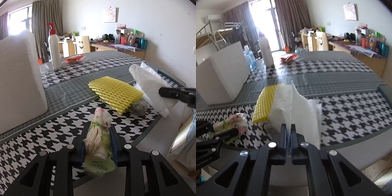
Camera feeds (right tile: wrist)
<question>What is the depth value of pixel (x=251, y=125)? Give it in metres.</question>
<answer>about 0.177 metres</answer>
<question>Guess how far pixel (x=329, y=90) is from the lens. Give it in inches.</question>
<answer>about 9.0 inches</answer>
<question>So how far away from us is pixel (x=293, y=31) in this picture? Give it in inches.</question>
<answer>about 114.7 inches</answer>
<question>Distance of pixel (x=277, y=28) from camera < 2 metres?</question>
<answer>no</answer>
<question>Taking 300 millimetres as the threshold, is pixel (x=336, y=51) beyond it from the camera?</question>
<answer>yes</answer>
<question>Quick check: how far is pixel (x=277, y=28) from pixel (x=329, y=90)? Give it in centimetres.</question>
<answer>about 389.9 centimetres</answer>
